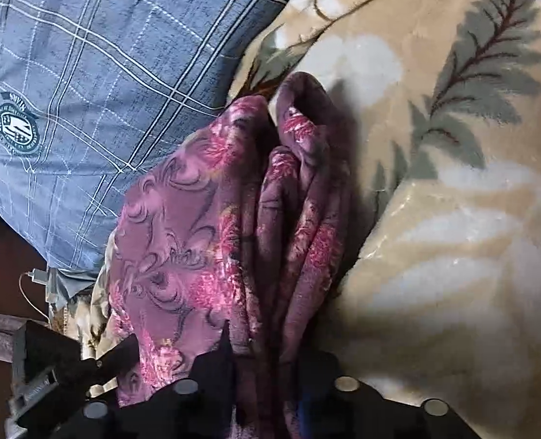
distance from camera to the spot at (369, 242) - 0.103 m
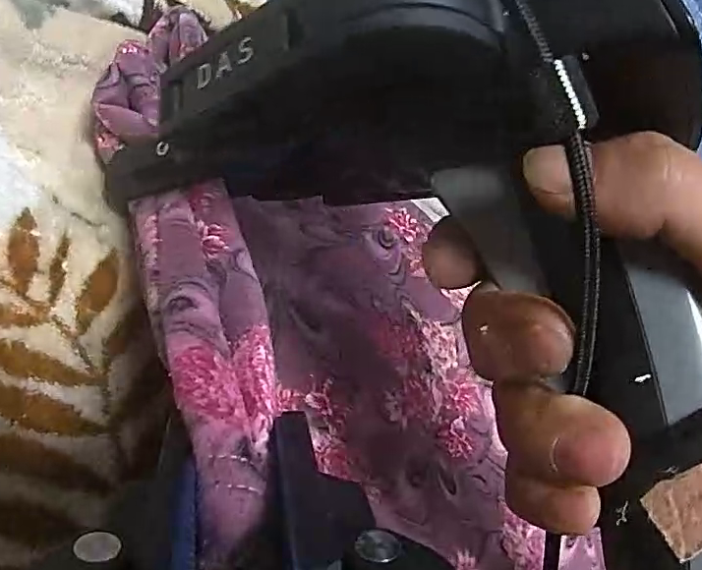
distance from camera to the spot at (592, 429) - 0.129 m
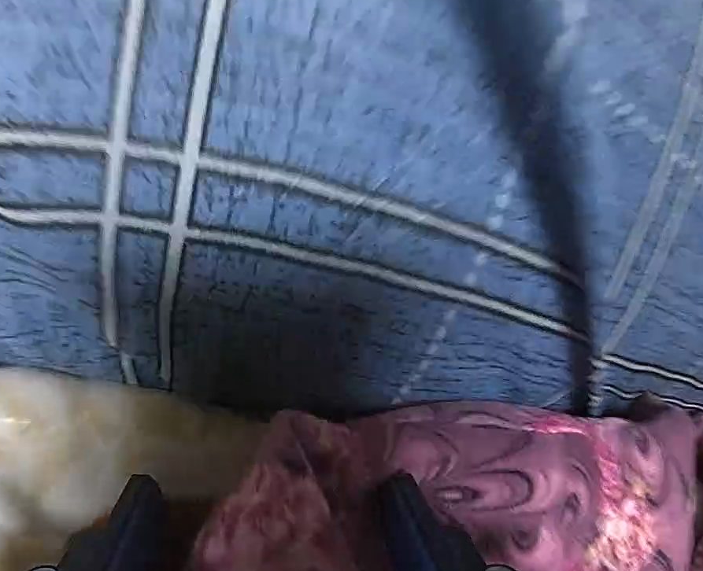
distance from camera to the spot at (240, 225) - 0.111 m
